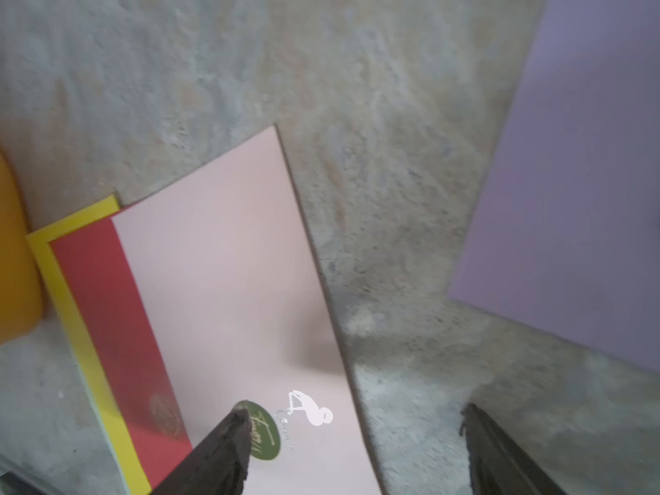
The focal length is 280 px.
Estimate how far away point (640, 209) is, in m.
0.067
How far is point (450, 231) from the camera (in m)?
0.085
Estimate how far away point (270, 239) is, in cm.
11.3
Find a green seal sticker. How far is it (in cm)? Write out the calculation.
Location: (265, 435)
Edges: (250, 401), (270, 459)
Apparent span = √((270 − 250)² + (459 − 401)²) = 61 px
Physical span ≈ 3.2 cm
Depth = focal length × physical span / apparent span = 280 × 3.2 / 61 = 14.7 cm
